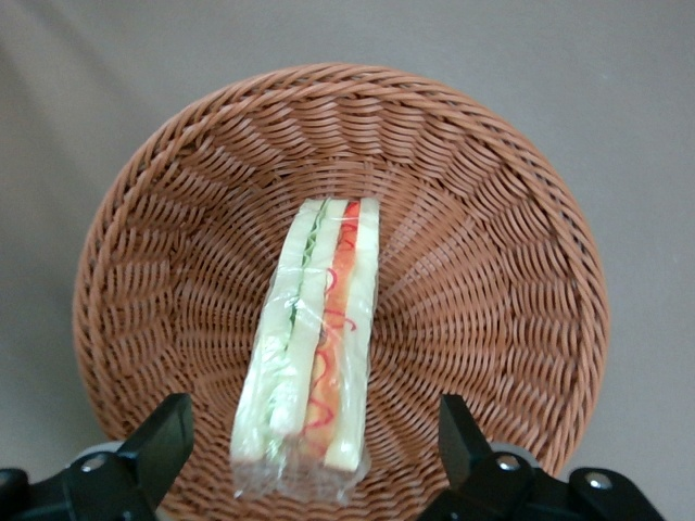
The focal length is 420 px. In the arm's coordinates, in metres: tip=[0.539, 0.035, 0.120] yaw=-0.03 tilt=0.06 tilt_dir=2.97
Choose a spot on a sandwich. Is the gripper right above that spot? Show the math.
Sandwich: at (320, 326)
Spot straight below the gripper: (319, 398)
Offset right in the image ≈ -0.003 m
Offset up in the image ≈ 0.021 m
Image right, in the arm's axes = (cos(yaw), sin(yaw)) = (cos(-0.03), sin(-0.03)) = (1.000, -0.030)
Image up, in the arm's axes = (-sin(yaw), cos(yaw)) = (0.030, 1.000)
Move = offset right * image right + offset up * image up = -0.003 * (1.000, -0.030) + 0.021 * (0.030, 1.000) = (-0.002, 0.021) m
New position = tip + move = (0.539, 0.035) + (-0.002, 0.021) = (0.537, 0.056) m
Distance to move = sqrt((-0.002)^2 + 0.021^2) = 0.021 m
Lined up (within 0.02 m)? 0.021 >= 0.02, so no
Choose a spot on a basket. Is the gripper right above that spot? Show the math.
Basket: at (489, 271)
Spot straight below the gripper: (319, 398)
Offset right in the image ≈ 0.093 m
Offset up in the image ≈ 0.032 m
Image right, in the arm's axes = (cos(yaw), sin(yaw)) = (cos(-0.03), sin(-0.03)) = (1.000, -0.030)
Image up, in the arm's axes = (-sin(yaw), cos(yaw)) = (0.030, 1.000)
Move = offset right * image right + offset up * image up = 0.093 * (1.000, -0.030) + 0.032 * (0.030, 1.000) = (0.094, 0.029) m
New position = tip + move = (0.539, 0.035) + (0.094, 0.029) = (0.633, 0.064) m
Distance to move = sqrt(0.094^2 + 0.029^2) = 0.098 m
Lined up (within 0.02 m)? 0.098 >= 0.02, so no
